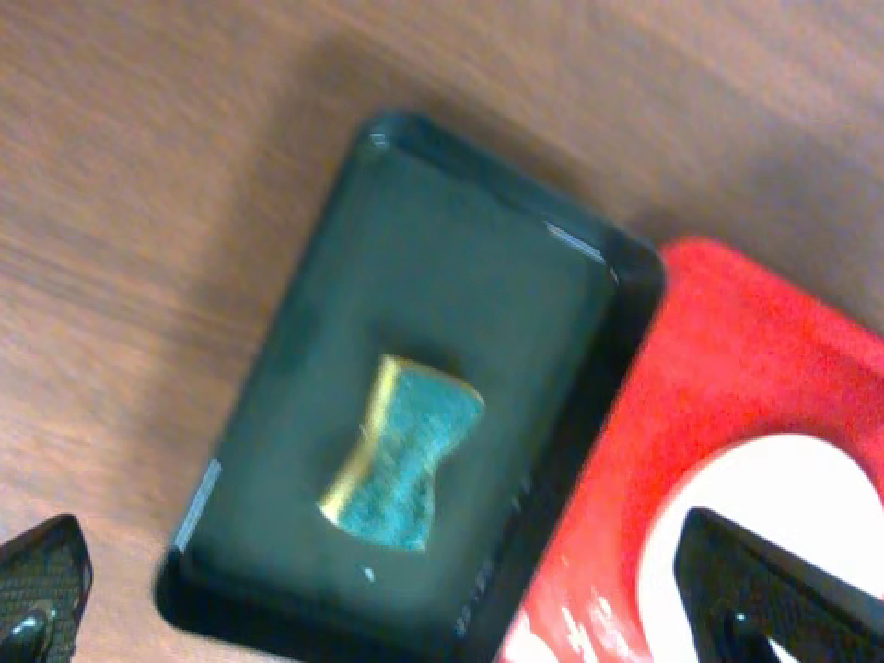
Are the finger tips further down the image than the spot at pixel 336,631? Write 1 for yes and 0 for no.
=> 0
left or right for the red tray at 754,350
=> right
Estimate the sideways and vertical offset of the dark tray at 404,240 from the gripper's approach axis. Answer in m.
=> right: 0.01 meters; down: 0.03 meters
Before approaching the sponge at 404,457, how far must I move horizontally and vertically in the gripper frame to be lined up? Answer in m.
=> right: 0.01 meters; down: 0.12 meters
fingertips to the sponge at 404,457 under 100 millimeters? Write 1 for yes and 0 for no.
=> 0
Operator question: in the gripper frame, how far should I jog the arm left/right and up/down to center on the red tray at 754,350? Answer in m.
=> right: 0.24 meters; down: 0.11 meters
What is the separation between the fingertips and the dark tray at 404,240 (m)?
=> 0.25 meters
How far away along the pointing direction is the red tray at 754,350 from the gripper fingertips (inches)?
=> 11 inches
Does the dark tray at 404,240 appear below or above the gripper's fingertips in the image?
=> above
